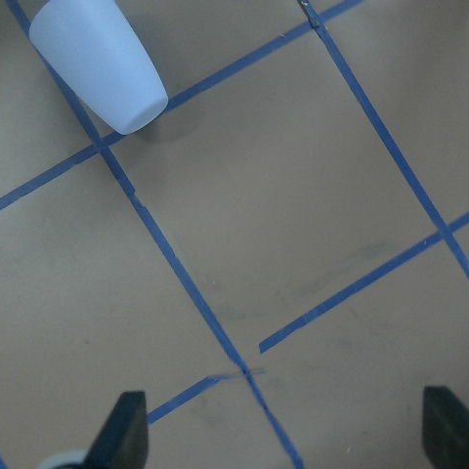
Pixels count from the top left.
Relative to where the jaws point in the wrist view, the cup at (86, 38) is nineteen centimetres up.
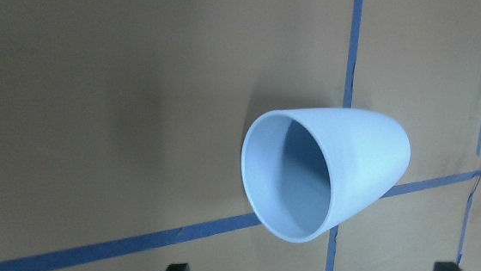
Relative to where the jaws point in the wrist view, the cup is four centimetres up.
